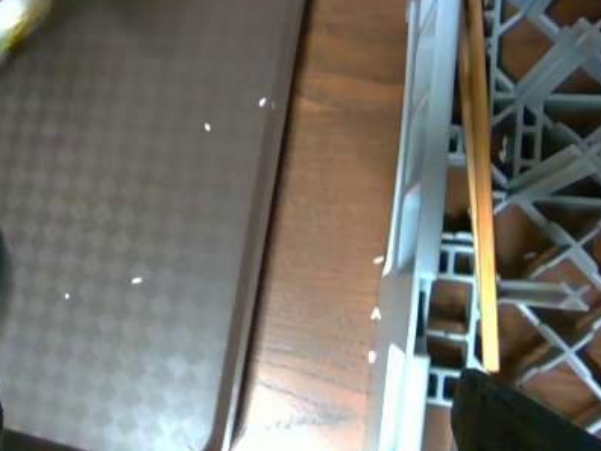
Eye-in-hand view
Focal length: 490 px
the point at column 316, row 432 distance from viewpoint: 29.4 cm
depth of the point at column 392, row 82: 31.4 cm
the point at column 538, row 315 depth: 27.9 cm
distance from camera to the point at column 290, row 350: 30.1 cm
